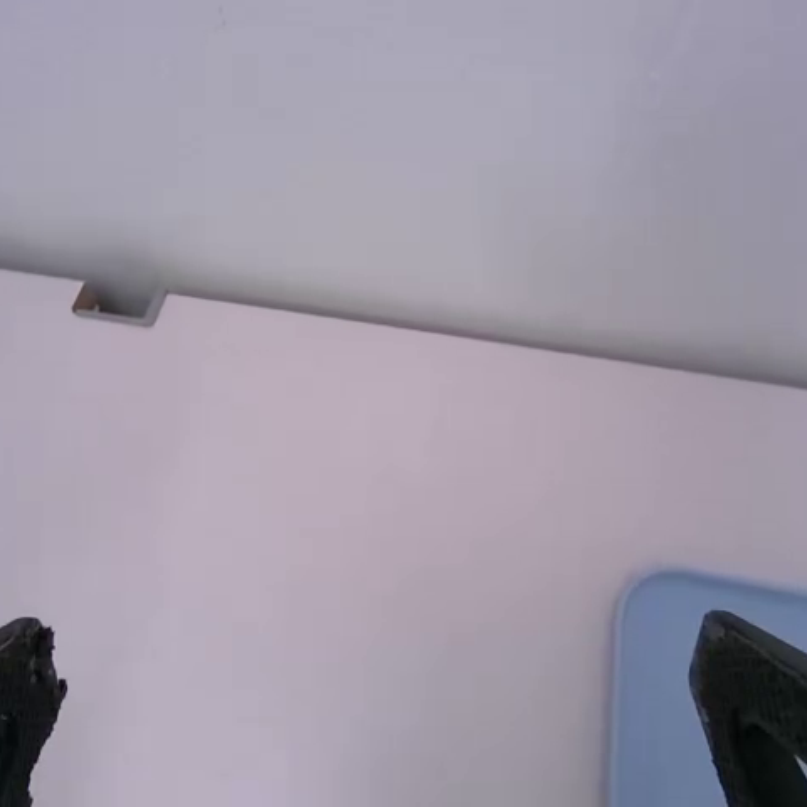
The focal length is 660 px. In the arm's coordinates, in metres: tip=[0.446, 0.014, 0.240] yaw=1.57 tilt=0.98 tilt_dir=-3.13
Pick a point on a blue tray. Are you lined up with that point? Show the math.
Blue tray: at (659, 757)
Where the gripper would land if lowered vertically: (388, 753)
Offset right in the picture ≈ 0.136 m
Offset up in the picture ≈ -0.003 m
Picture right, in the arm's axes = (cos(yaw), sin(yaw)) = (cos(1.57), sin(1.57)) = (0.001, 1.000)
Picture up, in the arm's axes = (-sin(yaw), cos(yaw)) = (-1.000, 0.001)
Move = offset right * picture right + offset up * picture up = 0.136 * (0.001, 1.000) + (-0.003) * (-1.000, 0.001) = (0.003, 0.136) m
Goal = tip + move = (0.446, 0.014) + (0.003, 0.136) = (0.449, 0.150) m
Length of the move = sqrt(0.003^2 + 0.136^2) = 0.136 m
Lined up (within 0.02 m)? 0.136 >= 0.02, so no
